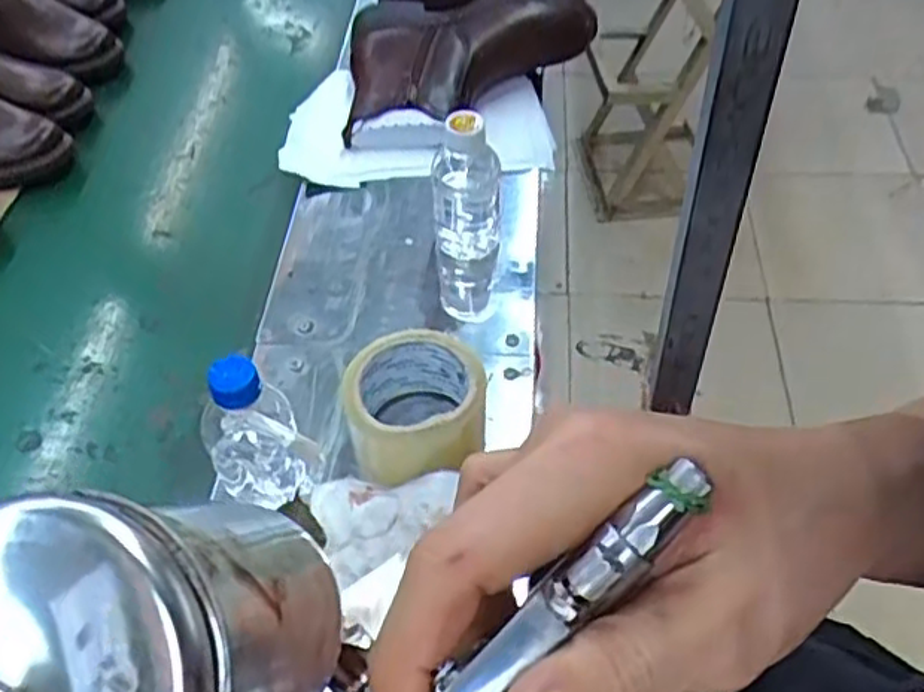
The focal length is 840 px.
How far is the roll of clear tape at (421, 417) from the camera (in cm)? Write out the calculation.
Edge pixels: (409, 328), (409, 481)
Actual size: about 11.5 cm
Apparent size = 481 - 328 = 153 px
Distance = focal length * actual size / apparent size = 840 * 11.5 / 153 = 63.1 cm
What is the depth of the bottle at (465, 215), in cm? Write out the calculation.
Edge pixels: (465, 109), (465, 322)
Actual size: about 20.4 cm
Apparent size = 322 - 109 = 213 px
Distance = focal length * actual size / apparent size = 840 * 20.4 / 213 = 80.5 cm
